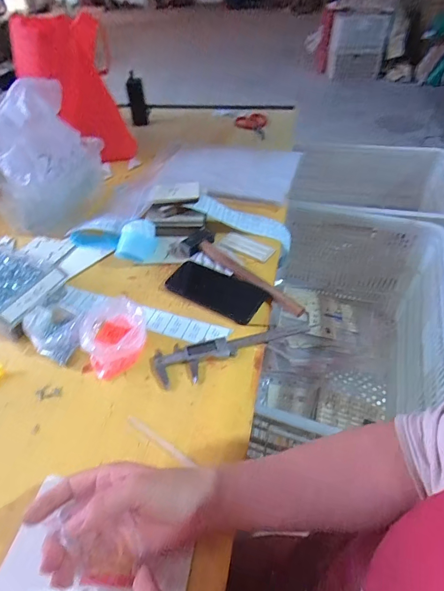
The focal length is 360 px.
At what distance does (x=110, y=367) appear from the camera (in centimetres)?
48.4

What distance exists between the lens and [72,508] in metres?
0.323

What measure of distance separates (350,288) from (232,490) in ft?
2.877

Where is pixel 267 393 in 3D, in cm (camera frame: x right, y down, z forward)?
(11.6, 25.1, 90.9)

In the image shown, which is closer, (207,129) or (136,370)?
(136,370)

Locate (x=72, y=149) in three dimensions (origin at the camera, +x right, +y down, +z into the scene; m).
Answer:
(-0.305, -0.297, 0.715)

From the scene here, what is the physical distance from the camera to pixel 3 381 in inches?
19.05

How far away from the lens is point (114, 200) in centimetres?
83.2

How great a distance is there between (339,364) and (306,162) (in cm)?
78.3

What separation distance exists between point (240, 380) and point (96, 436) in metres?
0.196

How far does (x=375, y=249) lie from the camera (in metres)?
0.998

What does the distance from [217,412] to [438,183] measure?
130.1cm

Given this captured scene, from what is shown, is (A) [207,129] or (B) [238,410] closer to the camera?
(B) [238,410]

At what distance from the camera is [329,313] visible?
1036 mm

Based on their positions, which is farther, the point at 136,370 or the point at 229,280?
the point at 229,280

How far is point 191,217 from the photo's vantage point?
2.282ft

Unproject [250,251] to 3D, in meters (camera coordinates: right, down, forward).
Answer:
(0.054, -0.084, 0.677)

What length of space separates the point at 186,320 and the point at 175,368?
0.306ft

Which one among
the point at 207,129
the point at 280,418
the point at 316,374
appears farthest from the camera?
the point at 207,129

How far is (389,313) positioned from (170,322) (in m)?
0.765

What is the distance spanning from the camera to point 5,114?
629 millimetres

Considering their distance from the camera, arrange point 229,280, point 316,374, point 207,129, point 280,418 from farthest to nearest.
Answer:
point 207,129, point 316,374, point 229,280, point 280,418

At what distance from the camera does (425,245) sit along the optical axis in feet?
3.025
